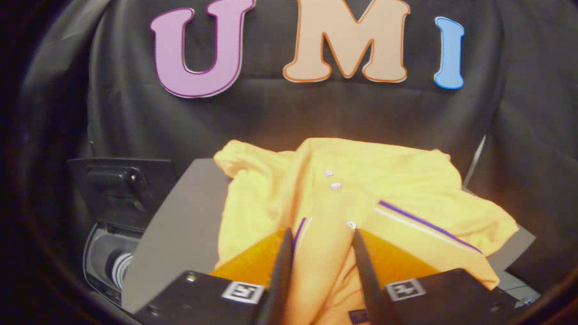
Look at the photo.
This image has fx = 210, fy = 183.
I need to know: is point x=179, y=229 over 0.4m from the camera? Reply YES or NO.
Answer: NO.
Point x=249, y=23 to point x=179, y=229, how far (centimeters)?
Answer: 49.0cm.
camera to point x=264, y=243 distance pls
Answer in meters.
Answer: 0.121m.
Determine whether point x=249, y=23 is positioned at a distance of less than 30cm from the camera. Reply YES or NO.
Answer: NO.
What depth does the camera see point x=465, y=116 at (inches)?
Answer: 21.5in.
